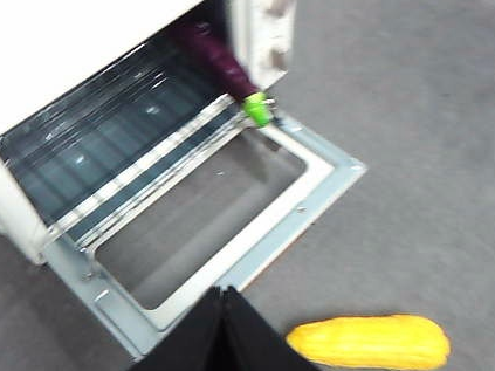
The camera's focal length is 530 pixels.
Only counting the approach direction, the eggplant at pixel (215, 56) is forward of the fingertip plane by 43.1 centimetres.
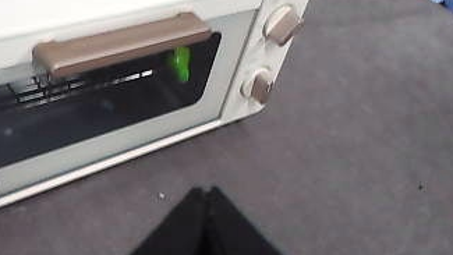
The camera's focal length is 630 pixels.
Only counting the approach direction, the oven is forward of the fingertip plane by 31.5 centimetres.
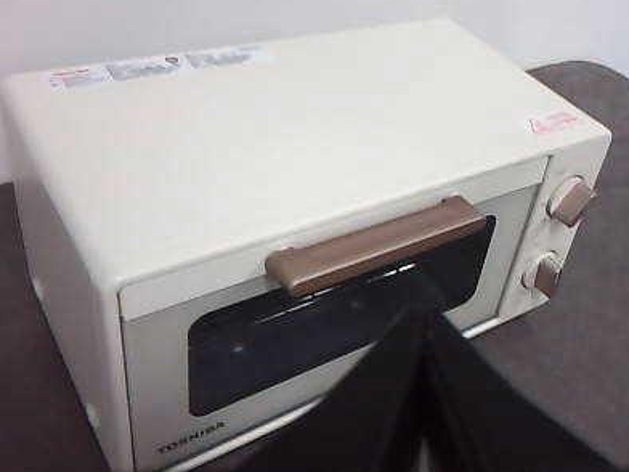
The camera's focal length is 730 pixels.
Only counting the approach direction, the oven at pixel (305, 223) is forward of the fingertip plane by 25.3 centimetres.
